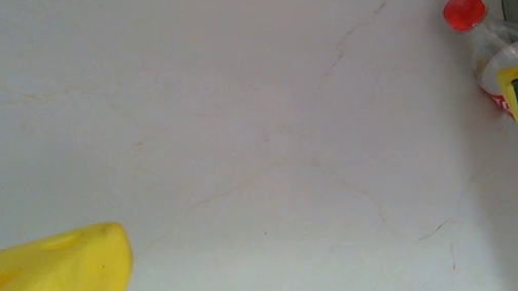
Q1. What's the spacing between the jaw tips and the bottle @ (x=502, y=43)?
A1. Around 286 millimeters, I'd say.

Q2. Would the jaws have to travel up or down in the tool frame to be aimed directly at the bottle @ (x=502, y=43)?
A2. It's down in the gripper's frame.

